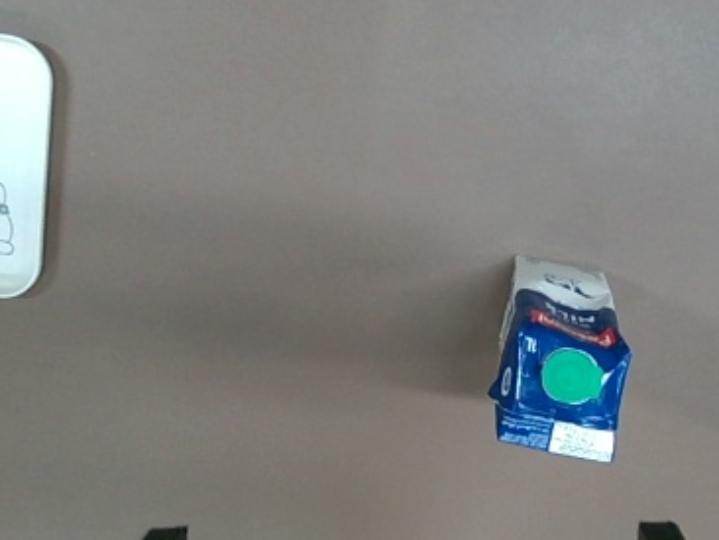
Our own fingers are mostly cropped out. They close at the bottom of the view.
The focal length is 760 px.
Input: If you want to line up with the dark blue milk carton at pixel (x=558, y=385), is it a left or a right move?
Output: Right!
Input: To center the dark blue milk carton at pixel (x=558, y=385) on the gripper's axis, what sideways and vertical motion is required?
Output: Move the gripper 69 mm to the right and 46 mm down.
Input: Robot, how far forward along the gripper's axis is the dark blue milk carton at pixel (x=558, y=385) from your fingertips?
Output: Around 278 mm to go.
